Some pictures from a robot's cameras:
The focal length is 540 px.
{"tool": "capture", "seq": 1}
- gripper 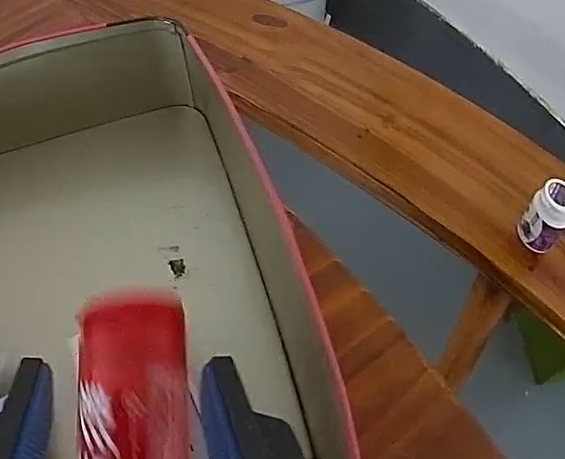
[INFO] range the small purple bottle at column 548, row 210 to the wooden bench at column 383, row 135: 0.233 m.
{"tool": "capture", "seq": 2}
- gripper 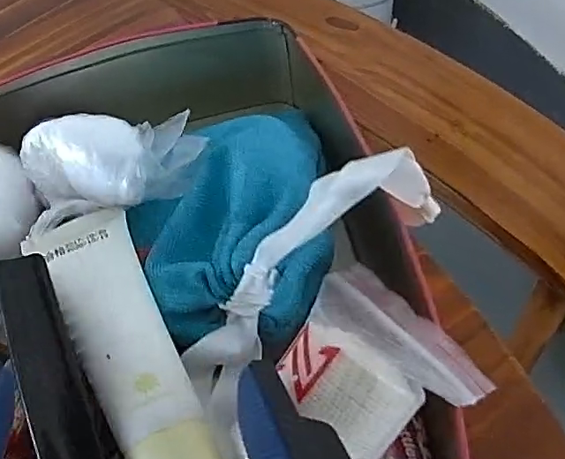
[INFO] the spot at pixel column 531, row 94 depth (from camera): 1.070 m.
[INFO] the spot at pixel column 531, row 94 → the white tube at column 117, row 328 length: 1.147 m.
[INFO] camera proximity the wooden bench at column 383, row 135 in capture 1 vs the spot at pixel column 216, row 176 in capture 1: The spot at pixel column 216, row 176 in capture 1.
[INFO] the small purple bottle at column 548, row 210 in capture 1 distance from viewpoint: 0.532 m.
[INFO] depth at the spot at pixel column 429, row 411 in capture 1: 0.182 m.
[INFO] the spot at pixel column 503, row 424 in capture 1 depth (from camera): 0.917 m.
